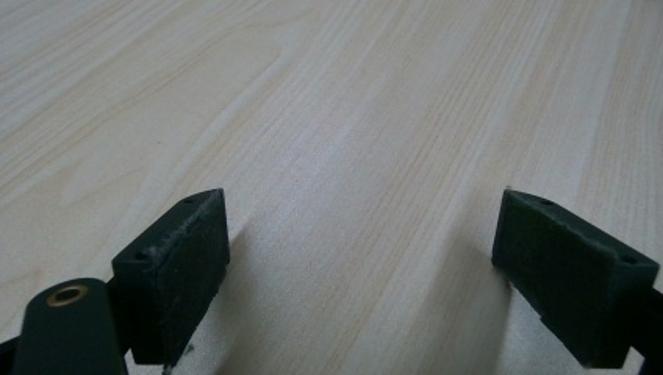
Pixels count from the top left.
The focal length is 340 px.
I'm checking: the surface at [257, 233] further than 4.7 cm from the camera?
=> yes
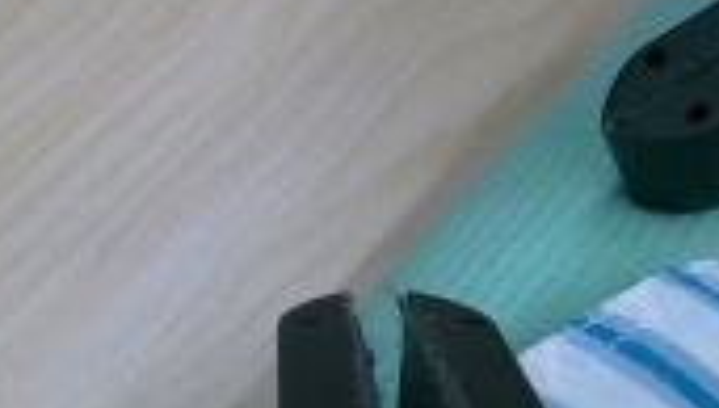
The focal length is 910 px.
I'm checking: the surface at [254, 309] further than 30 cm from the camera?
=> no
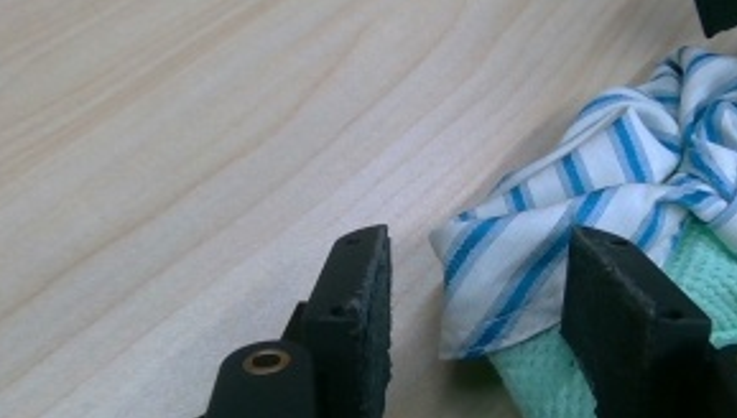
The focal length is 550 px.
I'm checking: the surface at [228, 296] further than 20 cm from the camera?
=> no
